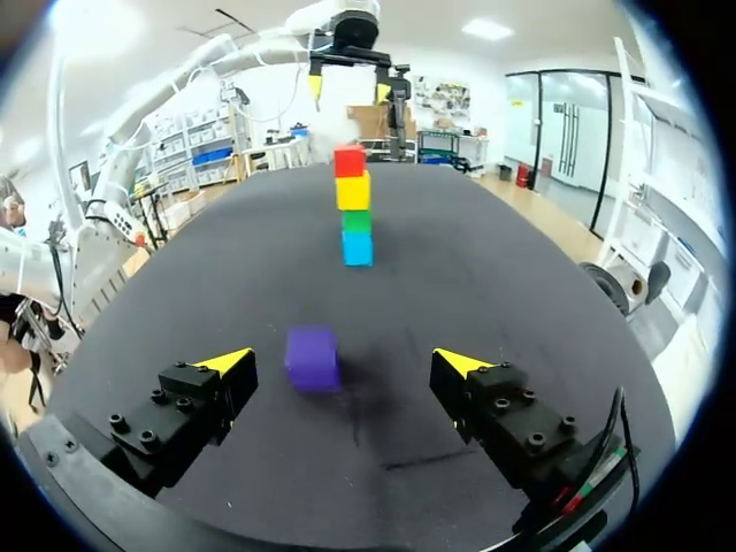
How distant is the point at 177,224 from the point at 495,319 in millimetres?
3310

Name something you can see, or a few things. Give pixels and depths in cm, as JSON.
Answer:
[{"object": "cube", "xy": [312, 357], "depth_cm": 13.3}]

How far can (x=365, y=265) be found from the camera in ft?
0.859

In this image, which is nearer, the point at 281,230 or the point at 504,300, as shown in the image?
the point at 504,300

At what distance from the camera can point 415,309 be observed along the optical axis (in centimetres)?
20.3

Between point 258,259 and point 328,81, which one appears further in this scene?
point 328,81

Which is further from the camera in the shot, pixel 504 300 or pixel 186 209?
pixel 186 209

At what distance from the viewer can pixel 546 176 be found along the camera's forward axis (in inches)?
117.40

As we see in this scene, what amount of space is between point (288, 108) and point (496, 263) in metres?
4.501

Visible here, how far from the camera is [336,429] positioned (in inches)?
4.74

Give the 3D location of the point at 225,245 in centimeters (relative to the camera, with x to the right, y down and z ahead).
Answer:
(-18.1, -3.2, 31.6)

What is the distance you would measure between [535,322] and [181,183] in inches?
221.20

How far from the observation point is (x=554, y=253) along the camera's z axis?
268mm

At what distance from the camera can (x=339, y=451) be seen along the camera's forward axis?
0.355ft

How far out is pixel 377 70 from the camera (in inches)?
11.65

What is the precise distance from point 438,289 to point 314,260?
5.46 inches

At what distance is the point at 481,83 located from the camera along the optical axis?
3162mm

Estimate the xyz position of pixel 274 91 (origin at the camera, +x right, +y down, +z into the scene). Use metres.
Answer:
(-1.416, -3.215, 3.404)
